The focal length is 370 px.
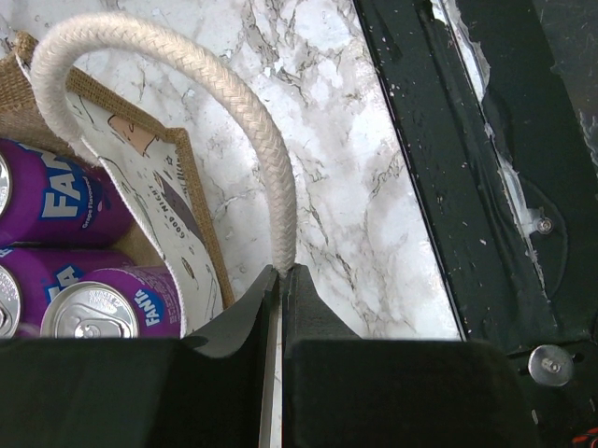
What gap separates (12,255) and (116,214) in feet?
0.279

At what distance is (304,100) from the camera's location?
0.975 ft

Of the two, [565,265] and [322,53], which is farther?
[322,53]

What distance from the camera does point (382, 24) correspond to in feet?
0.964

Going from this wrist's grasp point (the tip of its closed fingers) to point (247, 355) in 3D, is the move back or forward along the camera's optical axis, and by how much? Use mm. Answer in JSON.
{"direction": "back", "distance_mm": 86}

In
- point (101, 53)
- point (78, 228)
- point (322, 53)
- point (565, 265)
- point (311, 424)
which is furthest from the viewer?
point (101, 53)

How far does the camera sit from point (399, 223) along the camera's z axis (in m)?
0.283

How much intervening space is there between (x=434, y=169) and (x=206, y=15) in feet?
0.762

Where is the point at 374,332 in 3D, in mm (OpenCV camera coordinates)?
(55, 79, 280)

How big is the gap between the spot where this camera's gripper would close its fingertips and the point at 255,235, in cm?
14.9

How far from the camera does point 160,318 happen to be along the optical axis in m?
0.195

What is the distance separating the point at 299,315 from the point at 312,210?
20.2 centimetres

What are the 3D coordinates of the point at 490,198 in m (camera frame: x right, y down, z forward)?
(0.142, -0.023, 0.275)

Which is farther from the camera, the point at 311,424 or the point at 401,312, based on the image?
the point at 401,312

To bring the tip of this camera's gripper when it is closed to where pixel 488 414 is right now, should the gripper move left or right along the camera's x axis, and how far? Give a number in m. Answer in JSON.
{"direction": "right", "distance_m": 0.022}

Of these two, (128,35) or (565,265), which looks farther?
(565,265)

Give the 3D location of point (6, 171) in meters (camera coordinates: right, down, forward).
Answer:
(-0.160, -0.031, 0.196)

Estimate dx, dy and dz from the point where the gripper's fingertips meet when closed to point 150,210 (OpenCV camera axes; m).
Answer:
(-0.076, -0.029, 0.050)

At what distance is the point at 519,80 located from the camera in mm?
276

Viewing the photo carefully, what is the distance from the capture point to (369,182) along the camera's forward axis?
287mm

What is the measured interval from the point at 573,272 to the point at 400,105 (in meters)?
0.178

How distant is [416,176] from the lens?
0.284 metres

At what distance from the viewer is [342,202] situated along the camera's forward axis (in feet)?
0.946

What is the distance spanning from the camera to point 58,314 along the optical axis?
18.9 cm

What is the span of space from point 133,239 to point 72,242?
59 mm

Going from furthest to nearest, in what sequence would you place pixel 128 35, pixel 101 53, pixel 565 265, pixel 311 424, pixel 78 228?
pixel 101 53 > pixel 565 265 > pixel 78 228 > pixel 128 35 > pixel 311 424

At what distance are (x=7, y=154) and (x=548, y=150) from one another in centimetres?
35.5
